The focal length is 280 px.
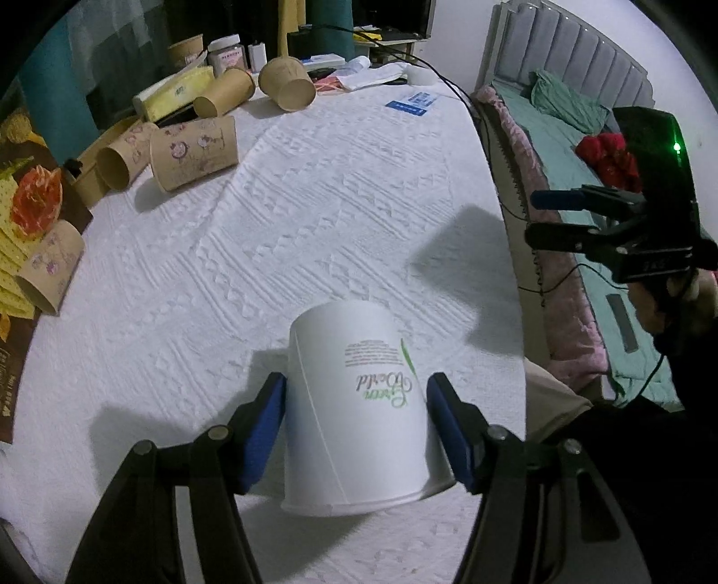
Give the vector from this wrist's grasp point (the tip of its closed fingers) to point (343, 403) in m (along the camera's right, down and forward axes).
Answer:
(-0.004, -0.003, -0.044)

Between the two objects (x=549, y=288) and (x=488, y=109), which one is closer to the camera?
(x=549, y=288)

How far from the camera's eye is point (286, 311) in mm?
173

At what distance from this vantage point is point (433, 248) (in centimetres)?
20.1

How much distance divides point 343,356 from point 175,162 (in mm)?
242

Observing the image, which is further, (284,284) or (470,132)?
(470,132)

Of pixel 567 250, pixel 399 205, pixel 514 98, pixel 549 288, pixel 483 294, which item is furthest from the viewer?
pixel 514 98

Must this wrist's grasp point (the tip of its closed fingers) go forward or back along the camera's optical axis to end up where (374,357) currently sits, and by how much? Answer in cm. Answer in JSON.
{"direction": "back", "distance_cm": 3.1}

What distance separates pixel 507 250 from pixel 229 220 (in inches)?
9.32

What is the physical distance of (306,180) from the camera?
0.231m

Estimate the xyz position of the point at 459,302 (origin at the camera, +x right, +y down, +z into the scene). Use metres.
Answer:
(0.071, -0.003, 0.181)

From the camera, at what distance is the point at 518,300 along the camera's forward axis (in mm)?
184

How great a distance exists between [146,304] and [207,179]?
0.147 metres

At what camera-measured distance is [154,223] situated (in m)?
0.211

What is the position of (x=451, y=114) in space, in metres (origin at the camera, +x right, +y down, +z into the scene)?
(0.142, -0.286, 0.319)

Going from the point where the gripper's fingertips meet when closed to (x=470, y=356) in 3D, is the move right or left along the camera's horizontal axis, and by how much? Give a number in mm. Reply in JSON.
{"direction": "right", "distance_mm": 73}

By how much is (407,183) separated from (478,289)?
12.0 cm

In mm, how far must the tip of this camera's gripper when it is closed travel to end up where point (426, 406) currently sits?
41

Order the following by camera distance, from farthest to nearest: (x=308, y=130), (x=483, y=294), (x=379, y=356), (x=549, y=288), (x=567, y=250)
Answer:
1. (x=549, y=288)
2. (x=308, y=130)
3. (x=483, y=294)
4. (x=567, y=250)
5. (x=379, y=356)

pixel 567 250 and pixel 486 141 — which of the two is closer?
pixel 567 250

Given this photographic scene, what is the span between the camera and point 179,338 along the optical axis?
0.162 m

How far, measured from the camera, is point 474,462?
2.43 inches

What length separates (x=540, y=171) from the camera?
0.748 metres

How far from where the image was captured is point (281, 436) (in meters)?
0.138

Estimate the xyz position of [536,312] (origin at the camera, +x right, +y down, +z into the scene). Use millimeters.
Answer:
(535, 18, 693)

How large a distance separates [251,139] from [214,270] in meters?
0.193

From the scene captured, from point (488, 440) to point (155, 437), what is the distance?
0.187 m
